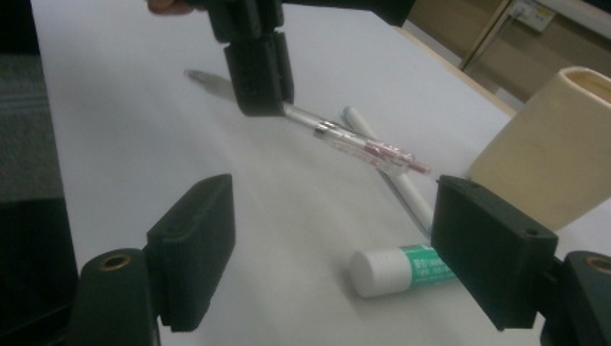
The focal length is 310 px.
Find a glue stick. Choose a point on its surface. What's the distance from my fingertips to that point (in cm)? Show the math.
Where the fingertips would meet: at (329, 191), depth ≈ 11.2 cm
Glue stick: at (389, 270), depth ≈ 17.1 cm
Forward = object depth − fingertip depth = 17.1 − 11.2 = 5.9 cm
Right of the fingertips ≈ 3.8 cm
Down from the fingertips ≈ 4.7 cm
Total distance = √(forward² + right² + down²) = √(5.9² + 3.8² + 4.7²) = 8.4 cm
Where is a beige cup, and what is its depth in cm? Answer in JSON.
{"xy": [542, 165], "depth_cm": 23.1}
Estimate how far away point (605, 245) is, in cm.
28.8
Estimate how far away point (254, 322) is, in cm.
15.6
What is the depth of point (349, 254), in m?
0.20
